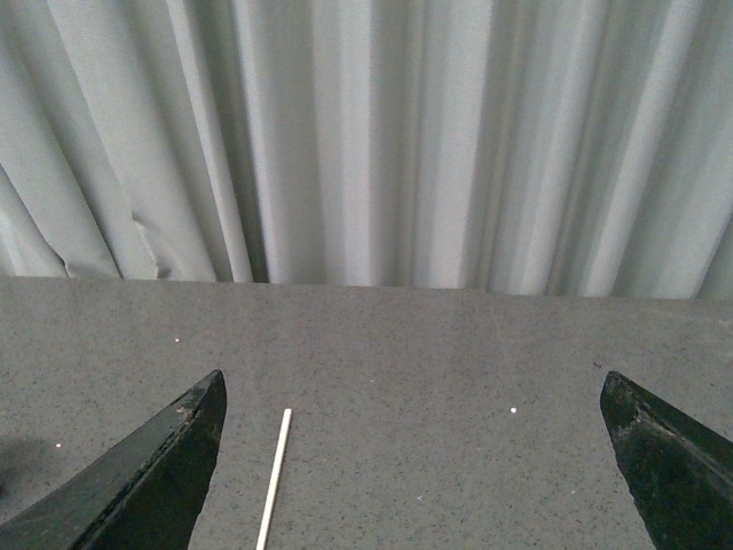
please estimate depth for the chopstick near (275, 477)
40.3 cm
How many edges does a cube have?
A cube has 12 edges.
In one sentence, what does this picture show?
It shows a gripper's view of a thin white stick lying on a grey speckled surface, with a grey curtain behind it.
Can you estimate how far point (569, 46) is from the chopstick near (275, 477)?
55.8 cm
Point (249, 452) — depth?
43.0 cm
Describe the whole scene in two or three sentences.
A mostly empty grey, speckled surface stretches out in front of a pleated light grey curtain. A thin white stick lies on the surface and runs off the bottom of the view, and a dark shape is just visible at the left edge. Two black, textured gripper fingers reach in from the lower corners.
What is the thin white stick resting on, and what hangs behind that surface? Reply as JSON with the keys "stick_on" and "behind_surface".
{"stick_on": "grey speckled surface", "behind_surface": "grey curtain"}
